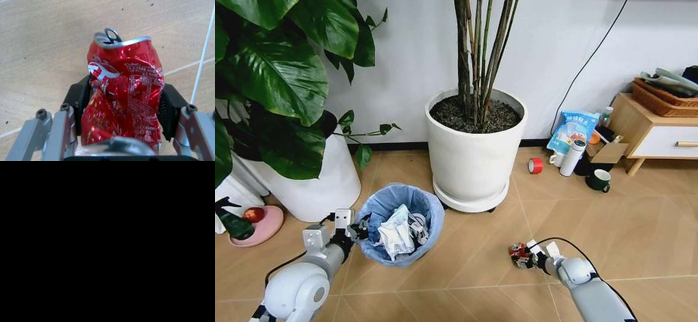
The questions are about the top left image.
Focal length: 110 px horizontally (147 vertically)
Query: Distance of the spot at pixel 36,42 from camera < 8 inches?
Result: yes
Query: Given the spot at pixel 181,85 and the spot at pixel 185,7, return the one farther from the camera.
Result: spot at pixel 185,7
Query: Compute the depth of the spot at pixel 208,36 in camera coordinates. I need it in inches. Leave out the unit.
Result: 5.9
